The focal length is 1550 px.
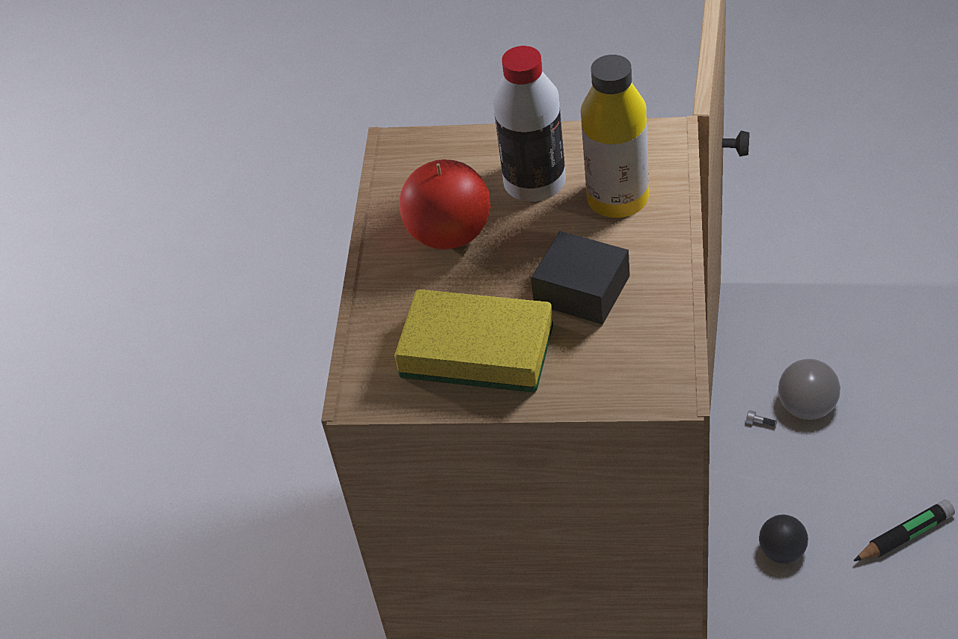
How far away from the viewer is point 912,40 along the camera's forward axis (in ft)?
6.900

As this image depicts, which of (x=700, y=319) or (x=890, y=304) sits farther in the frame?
(x=890, y=304)

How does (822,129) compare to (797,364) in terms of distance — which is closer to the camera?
(797,364)

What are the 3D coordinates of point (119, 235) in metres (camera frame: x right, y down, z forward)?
(-0.468, -0.110, 2.016)

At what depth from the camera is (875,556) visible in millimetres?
1579

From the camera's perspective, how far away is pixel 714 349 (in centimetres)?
175.2

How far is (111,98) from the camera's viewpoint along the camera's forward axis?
220.1 cm

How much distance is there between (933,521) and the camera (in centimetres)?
159.1

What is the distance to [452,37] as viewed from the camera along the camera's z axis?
87.01 inches

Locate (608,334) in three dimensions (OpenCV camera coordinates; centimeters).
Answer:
(9.7, 1.1, 115.4)

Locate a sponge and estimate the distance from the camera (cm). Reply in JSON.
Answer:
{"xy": [474, 340], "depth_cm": 113.0}

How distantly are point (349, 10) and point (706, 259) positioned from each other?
1.017m

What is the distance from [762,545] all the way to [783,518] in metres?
0.035

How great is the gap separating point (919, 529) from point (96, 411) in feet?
3.080

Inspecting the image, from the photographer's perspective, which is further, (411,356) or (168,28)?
(168,28)

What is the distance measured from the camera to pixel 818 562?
1.590 meters

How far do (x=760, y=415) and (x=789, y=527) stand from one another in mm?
186

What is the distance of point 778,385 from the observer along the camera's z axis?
1.695 m
